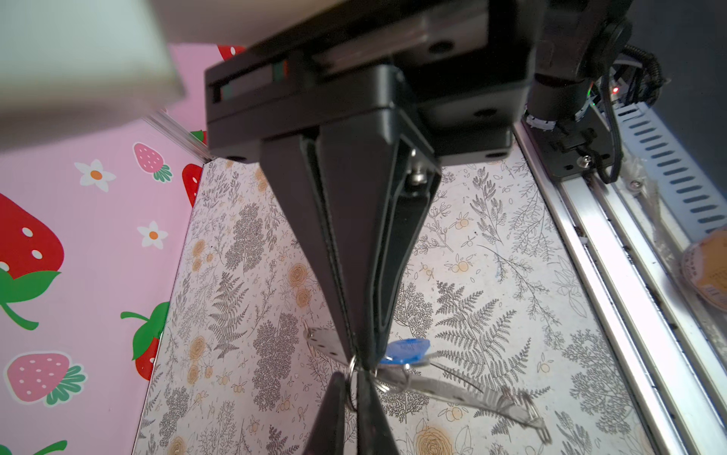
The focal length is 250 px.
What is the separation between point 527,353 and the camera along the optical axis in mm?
269

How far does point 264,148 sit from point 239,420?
0.438m

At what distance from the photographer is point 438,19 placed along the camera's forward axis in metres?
0.056

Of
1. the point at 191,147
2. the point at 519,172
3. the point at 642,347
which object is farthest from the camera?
the point at 191,147

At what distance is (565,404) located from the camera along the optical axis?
0.796 feet

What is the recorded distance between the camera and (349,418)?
0.319 m

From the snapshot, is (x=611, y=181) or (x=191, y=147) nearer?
(x=611, y=181)

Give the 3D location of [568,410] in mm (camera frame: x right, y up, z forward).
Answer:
(205, -151, 240)

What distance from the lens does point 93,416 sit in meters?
0.439

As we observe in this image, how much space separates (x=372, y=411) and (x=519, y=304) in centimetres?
28.4

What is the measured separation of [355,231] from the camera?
0.073 m

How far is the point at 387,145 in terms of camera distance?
0.060m

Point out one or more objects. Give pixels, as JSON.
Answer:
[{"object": "blue-headed key", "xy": [407, 350]}]

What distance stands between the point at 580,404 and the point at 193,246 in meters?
0.709

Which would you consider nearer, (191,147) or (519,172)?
(519,172)

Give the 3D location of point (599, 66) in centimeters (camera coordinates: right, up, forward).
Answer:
(23.4, 15.3, 24.1)

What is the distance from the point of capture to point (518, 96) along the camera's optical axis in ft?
0.223

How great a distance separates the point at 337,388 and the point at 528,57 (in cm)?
10.1
